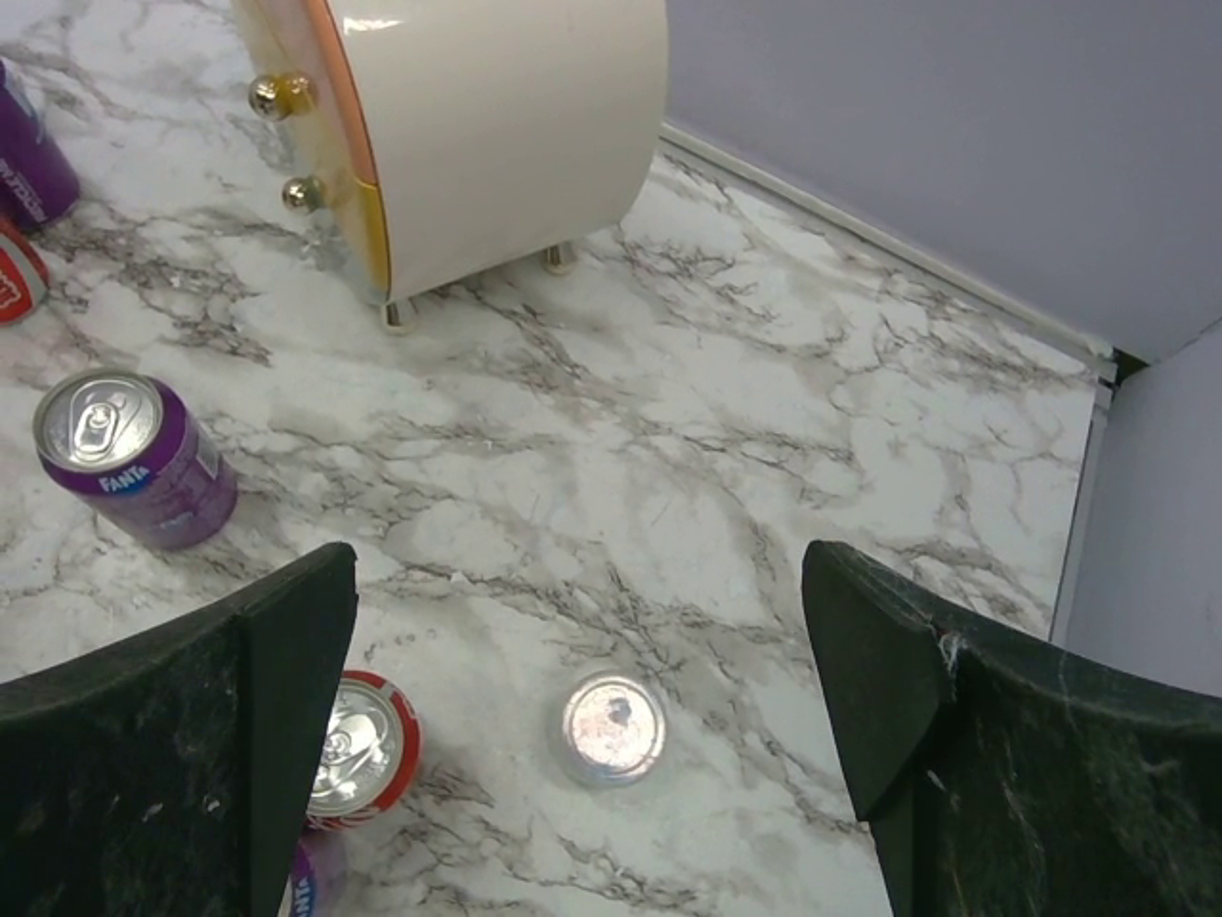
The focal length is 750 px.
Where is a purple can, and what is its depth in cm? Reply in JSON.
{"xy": [121, 440], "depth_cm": 34.3}
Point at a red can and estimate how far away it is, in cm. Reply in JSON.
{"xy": [371, 749], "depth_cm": 31.0}
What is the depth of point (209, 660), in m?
0.09
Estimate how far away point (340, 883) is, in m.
0.37
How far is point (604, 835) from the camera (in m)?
0.42
